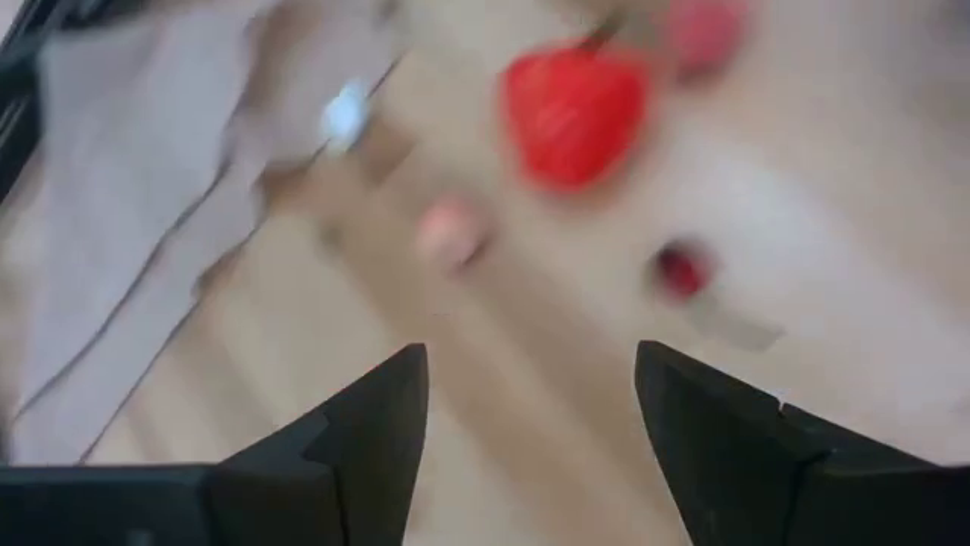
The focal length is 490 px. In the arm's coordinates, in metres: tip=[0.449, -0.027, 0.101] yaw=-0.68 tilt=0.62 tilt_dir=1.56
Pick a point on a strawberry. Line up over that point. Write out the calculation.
Strawberry: pixel (576, 112)
Where the gripper would land: (615, 346)
Error right in the image: about -0.004 m
Error up in the image: about 0.084 m
Image right, in the arm's axes = (cos(yaw), sin(yaw)) = (cos(-0.68), sin(-0.68)) = (0.778, -0.629)
Image up, in the arm's axes = (-sin(yaw), cos(yaw)) = (0.629, 0.778)
Move = error right * image right + error up * image up = -0.004 * (0.778, -0.629) + 0.084 * (0.629, 0.778) = (0.050, 0.068) m
Goal = tip + move = (0.449, -0.027) + (0.050, 0.068) = (0.499, 0.041) m
Distance to move = sqrt(0.050^2 + 0.068^2) = 0.084 m
Lined up before the move (within 0.02 m)? 0.084 >= 0.02, so no
